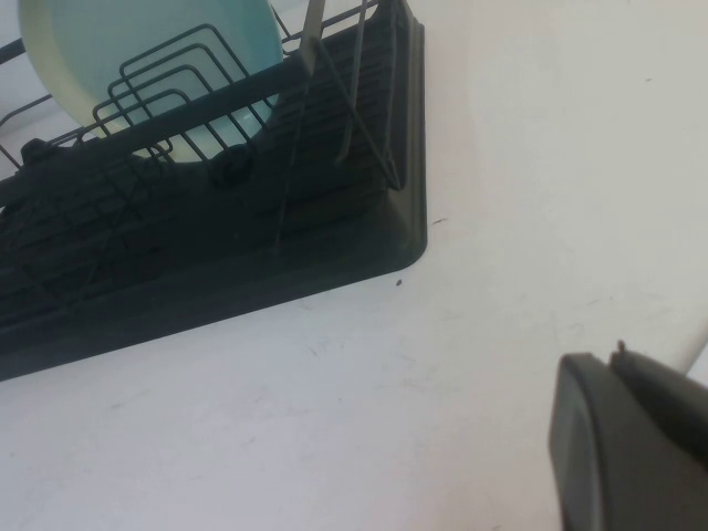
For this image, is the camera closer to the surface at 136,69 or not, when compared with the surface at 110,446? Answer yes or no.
No.
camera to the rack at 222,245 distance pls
Roughly 40.1cm.
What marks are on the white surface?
Small dark specks and faint scuffs
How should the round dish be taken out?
Grip it by the rim and lift it clear of the wires without scraping them.
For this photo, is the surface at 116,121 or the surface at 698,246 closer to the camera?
The surface at 698,246 is closer.
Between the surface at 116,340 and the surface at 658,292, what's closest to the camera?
The surface at 658,292 is the nearer one.
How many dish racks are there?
There is one dish rack.
